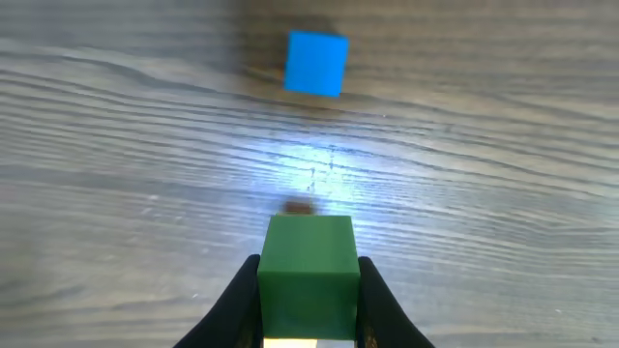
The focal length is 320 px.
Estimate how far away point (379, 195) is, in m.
0.195
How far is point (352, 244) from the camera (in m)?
0.091
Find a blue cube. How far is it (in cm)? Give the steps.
Location: (316, 63)
Endpoints: (310, 94), (319, 32)
Span in the image = √((319 − 310)² + (94 − 32)²) = 63 px
Physical span ≈ 2.7 cm
Depth = focal length × physical span / span in the image = 320 × 2.7 / 63 = 13.7 cm
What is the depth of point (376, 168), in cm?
18.9
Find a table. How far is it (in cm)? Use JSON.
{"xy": [115, 193], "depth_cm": 20.0}
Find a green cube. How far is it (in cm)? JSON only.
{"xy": [309, 260], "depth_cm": 8.5}
